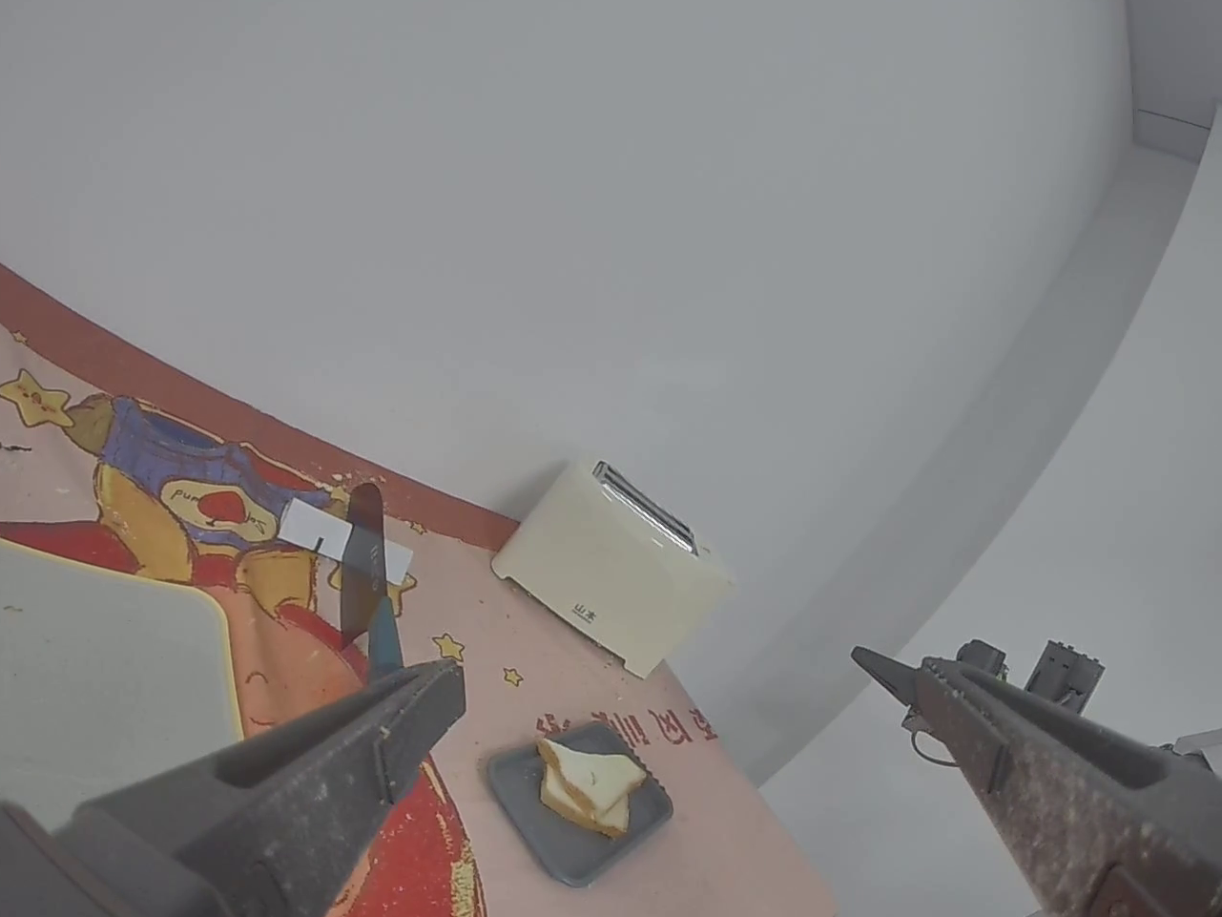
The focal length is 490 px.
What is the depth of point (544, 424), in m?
0.620
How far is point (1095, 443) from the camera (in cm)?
83.8
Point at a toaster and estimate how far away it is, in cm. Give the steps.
Position in the image: (599, 553)
Endpoints: (536, 505), (694, 630)
Size in pixels = √((694 − 536)² + (630 − 505)²) = 201 px
Real size ≈ 23.0 cm
Distance from the camera = focal length × real size / size in pixels = 490 × 23.0 / 201 = 56.1 cm
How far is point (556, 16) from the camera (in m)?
0.395
